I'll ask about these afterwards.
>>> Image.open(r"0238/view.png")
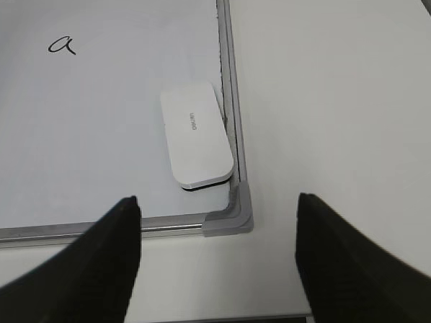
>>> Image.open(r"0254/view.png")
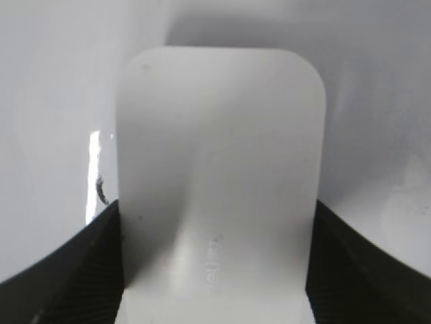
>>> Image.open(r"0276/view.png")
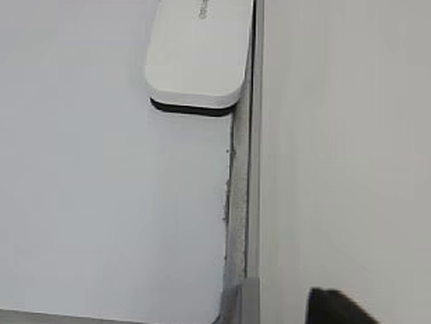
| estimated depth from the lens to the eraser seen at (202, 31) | 0.45 m |
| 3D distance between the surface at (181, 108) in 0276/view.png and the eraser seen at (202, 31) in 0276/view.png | 0.06 m |
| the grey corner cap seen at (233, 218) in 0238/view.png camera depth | 0.33 m |
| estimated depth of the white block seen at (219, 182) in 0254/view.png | 0.10 m |
